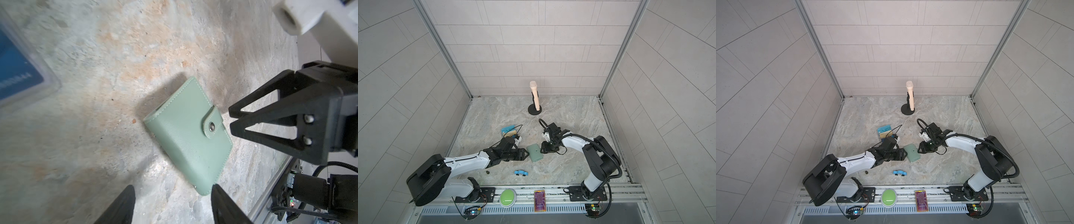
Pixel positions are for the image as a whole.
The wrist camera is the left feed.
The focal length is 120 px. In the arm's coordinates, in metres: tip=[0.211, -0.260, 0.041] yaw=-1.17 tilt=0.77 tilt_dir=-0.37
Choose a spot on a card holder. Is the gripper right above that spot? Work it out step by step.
Card holder: at (186, 131)
Spot straight below the gripper: (150, 176)
Error right in the image ~ 0.027 m
Error up in the image ~ 0.041 m
Image right, in the arm's axes = (cos(yaw), sin(yaw)) = (cos(-1.17), sin(-1.17)) = (0.390, -0.921)
Image up, in the arm's axes = (-sin(yaw), cos(yaw)) = (0.921, 0.390)
Move = error right * image right + error up * image up = 0.027 * (0.390, -0.921) + 0.041 * (0.921, 0.390) = (0.048, -0.009) m
Goal = tip + move = (0.211, -0.260) + (0.048, -0.009) = (0.259, -0.269) m
Distance to move = sqrt(0.048**2 + (-0.009)**2) = 0.049 m
Lined up (within 0.02 m)? 0.049 >= 0.02, so no
